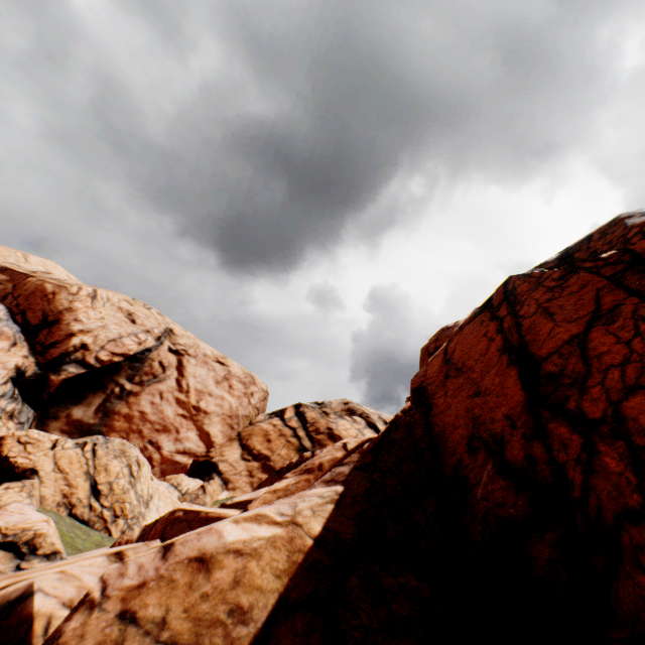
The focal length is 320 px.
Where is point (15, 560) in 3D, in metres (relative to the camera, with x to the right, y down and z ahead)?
(-10.52, 8.17, 11.05)

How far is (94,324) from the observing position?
2981 cm

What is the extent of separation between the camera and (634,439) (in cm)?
615

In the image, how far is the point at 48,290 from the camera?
2839 centimetres

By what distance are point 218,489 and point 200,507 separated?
16.7 m

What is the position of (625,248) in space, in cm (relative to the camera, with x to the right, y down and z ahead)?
(872, -213, 929)

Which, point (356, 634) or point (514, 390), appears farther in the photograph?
point (514, 390)

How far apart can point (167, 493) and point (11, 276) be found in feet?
81.5

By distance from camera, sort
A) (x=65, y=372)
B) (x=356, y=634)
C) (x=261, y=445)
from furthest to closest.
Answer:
(x=261, y=445), (x=65, y=372), (x=356, y=634)

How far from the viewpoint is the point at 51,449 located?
731 inches

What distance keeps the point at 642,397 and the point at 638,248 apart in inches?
200

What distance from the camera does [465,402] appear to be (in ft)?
36.3

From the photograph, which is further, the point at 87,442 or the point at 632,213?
the point at 87,442

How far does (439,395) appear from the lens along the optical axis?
40.2 ft

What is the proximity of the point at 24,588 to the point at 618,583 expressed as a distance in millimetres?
12993

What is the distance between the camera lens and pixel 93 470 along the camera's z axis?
746 inches

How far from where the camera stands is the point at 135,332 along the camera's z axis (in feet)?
108

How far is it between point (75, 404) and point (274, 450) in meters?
18.8

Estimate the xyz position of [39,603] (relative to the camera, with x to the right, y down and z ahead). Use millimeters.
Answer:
(-6626, 6578, 7559)

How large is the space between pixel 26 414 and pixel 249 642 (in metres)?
29.6

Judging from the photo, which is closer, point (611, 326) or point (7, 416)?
point (611, 326)

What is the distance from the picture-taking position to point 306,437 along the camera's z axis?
114ft

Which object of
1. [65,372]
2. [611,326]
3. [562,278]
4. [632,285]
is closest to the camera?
[611,326]
